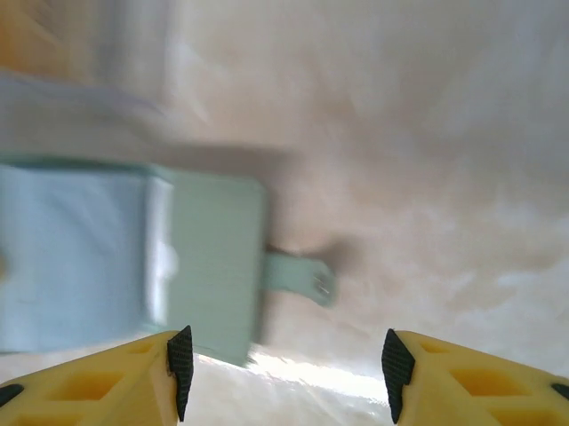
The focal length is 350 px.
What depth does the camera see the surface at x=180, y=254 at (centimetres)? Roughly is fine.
approximately 19cm
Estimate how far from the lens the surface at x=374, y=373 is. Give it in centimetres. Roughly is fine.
approximately 18cm
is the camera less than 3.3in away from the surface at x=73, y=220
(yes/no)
no
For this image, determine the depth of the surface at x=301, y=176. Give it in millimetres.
approximately 192mm
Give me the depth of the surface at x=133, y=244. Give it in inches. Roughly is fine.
approximately 8in
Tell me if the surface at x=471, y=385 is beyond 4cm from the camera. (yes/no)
yes
